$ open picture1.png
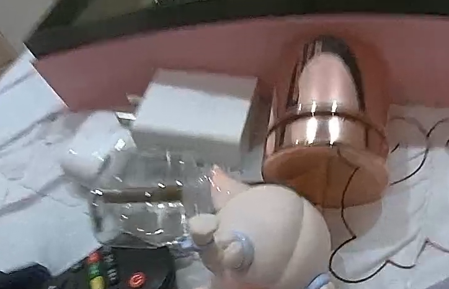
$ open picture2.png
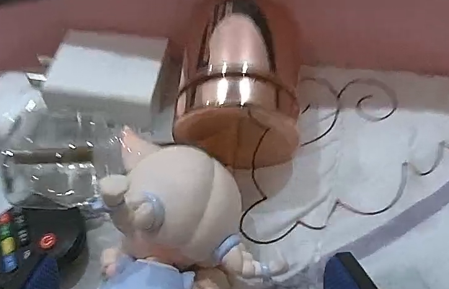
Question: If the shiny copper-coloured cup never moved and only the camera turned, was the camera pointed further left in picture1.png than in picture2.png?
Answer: Yes.

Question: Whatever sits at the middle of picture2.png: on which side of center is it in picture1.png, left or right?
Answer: Right.

